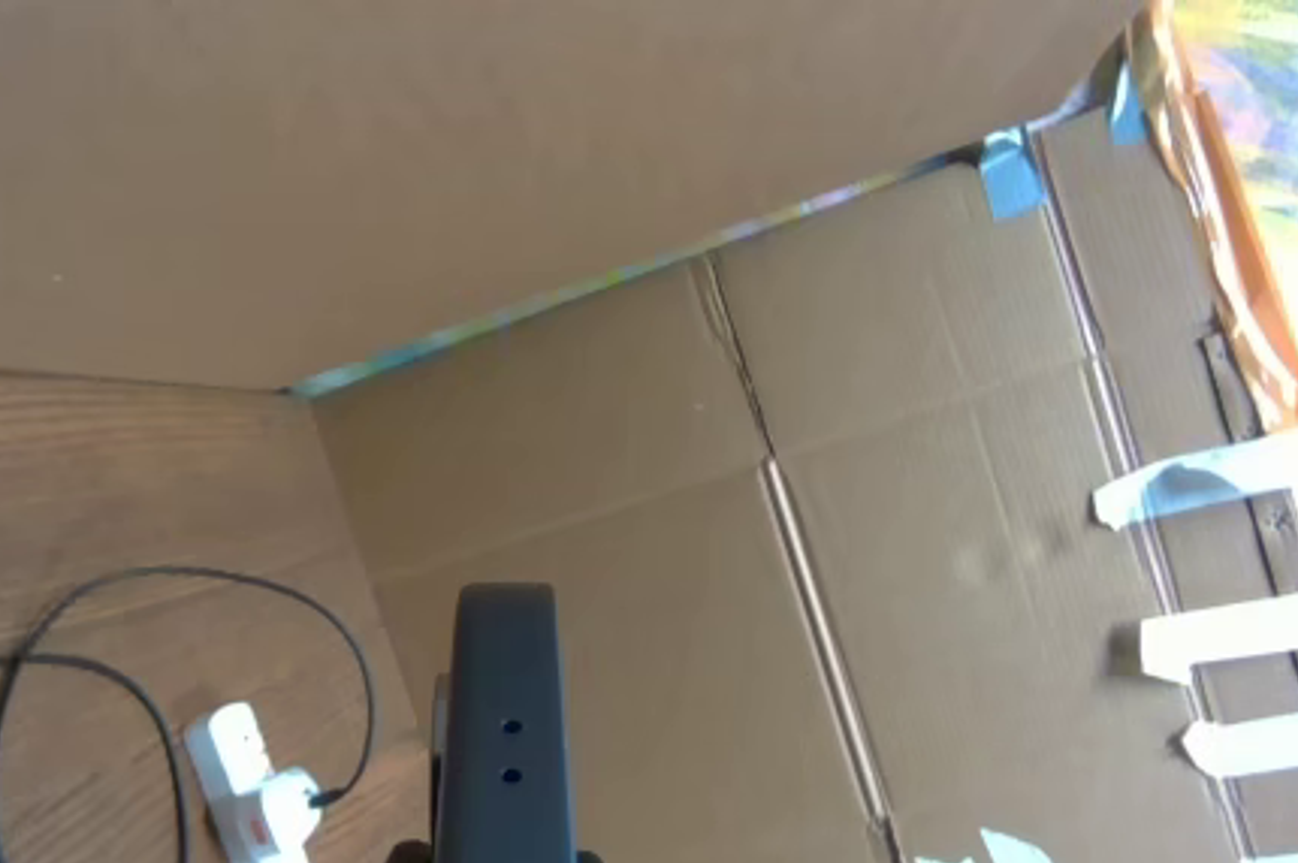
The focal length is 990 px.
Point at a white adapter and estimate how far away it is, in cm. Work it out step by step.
Pixel: (258, 798)
Edges: (231, 860), (313, 829)
Size in the image = √((313 − 231)² + (860 − 829)²) = 88 px
Real size ≈ 6.2 cm
Depth = focal length × real size ÷ size in the image = 990 × 6.2 ÷ 88 = 69.8 cm
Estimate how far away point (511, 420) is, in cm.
102.0
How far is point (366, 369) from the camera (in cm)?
103.2
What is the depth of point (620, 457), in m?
1.00
